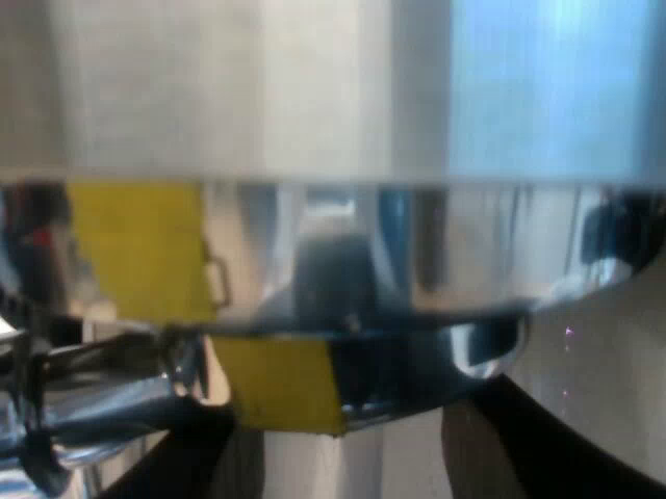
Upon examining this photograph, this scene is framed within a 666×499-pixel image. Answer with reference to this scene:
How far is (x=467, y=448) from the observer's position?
94 millimetres

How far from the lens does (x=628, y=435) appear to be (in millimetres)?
163

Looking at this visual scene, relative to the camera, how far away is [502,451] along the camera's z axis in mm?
77

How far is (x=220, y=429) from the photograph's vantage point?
8.2 cm
